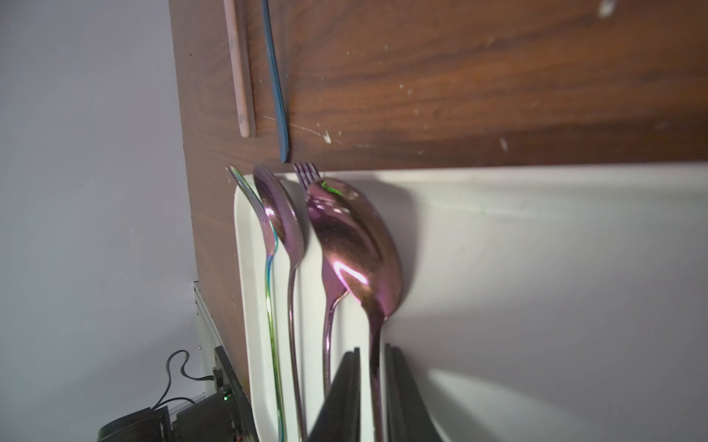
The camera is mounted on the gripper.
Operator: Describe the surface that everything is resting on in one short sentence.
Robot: Everything is resting on a brown wooden surface.
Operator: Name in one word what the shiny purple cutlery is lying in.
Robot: Tray
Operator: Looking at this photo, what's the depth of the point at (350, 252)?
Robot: 0.085 m
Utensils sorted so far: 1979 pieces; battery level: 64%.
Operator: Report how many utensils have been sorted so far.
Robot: 1979 pieces
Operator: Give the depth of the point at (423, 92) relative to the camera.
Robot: 0.075 m
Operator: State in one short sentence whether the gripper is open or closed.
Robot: The gripper is partly open, with a gap between its fingers.
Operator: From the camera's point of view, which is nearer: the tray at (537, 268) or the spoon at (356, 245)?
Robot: the tray
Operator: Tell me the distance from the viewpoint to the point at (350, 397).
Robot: 0.070 m
